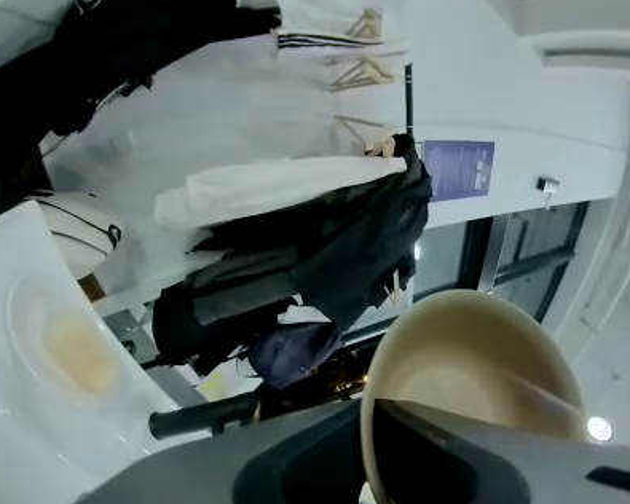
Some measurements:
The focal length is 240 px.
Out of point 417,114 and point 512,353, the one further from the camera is point 417,114.
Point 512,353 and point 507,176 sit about 149.9 cm from each other.
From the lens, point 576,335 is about 220.9 cm away.
